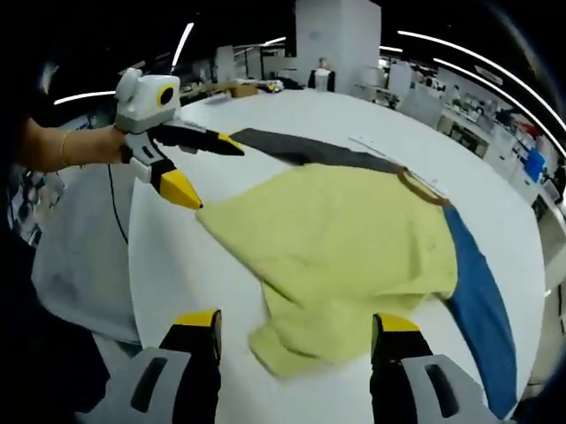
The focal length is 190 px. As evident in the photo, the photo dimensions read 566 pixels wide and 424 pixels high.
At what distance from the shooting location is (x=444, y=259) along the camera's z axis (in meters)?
0.198

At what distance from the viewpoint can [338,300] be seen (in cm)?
18.0

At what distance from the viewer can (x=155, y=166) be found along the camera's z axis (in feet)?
0.380

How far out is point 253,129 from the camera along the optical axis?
506mm

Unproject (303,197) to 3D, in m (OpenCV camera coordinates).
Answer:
(0.017, -0.045, 0.287)

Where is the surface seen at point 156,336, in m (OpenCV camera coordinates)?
(-0.160, 0.129, 0.147)

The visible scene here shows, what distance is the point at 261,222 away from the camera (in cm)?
25.6

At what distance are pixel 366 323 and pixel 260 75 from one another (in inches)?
242.39

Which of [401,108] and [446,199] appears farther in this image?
[401,108]

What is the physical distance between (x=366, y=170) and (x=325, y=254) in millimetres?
211

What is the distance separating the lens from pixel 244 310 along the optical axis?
0.178 m

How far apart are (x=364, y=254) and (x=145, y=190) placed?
47.3 centimetres

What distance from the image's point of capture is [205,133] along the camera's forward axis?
8.07 inches

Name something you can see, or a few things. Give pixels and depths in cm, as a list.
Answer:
- spread garment (353, 238): 23.3 cm

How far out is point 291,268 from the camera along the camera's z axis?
8.17 inches

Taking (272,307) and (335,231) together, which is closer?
(272,307)

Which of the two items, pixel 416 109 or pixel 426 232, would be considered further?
pixel 416 109

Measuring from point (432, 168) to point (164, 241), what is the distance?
0.590 m
